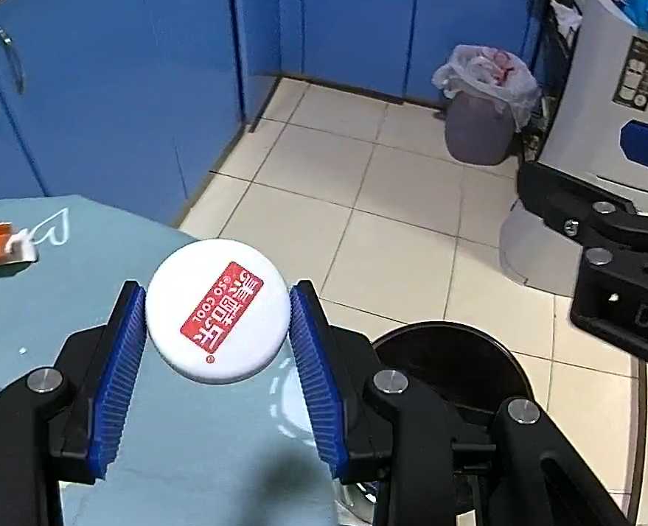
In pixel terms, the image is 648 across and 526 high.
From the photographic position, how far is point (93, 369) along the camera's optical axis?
0.08 metres

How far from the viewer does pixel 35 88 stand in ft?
1.72

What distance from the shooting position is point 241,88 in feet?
4.13

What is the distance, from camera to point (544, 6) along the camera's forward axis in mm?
1099

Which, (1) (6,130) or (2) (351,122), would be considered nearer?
(1) (6,130)

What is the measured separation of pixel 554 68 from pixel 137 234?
139.1cm

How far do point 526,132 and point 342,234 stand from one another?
2.330ft

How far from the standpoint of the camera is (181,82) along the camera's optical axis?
0.93 m

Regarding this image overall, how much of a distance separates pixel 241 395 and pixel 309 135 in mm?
1217

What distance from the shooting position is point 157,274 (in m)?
0.11

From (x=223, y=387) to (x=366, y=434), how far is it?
0.793ft

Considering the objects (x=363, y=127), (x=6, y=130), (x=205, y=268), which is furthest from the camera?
(x=363, y=127)

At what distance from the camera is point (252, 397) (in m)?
0.30

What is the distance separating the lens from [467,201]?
1284 millimetres

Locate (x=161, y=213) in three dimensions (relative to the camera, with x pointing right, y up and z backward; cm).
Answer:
(-38.5, 11.5, -102.9)

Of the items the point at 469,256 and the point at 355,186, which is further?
the point at 355,186

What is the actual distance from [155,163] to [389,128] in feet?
2.69

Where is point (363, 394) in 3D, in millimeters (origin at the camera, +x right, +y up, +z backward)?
(8, -26, -88)

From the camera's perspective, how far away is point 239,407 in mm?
295

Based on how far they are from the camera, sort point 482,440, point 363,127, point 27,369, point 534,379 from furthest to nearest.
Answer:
point 363,127, point 534,379, point 27,369, point 482,440

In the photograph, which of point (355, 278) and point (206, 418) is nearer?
point (206, 418)

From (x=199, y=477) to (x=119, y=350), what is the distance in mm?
212

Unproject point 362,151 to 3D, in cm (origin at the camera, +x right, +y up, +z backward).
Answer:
(12.5, 33.9, -138.2)
